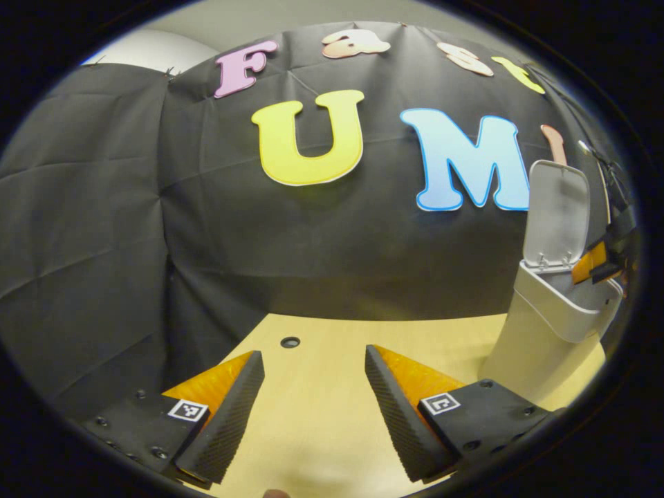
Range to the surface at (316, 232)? Approximately 61.1 cm
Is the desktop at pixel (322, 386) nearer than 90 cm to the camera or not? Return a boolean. True
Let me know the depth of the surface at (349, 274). Approximately 61.8 cm
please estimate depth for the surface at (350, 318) Approximately 66.4 cm
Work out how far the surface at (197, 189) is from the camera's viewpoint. Approximately 66.3 cm
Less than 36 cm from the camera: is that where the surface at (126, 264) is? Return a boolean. False
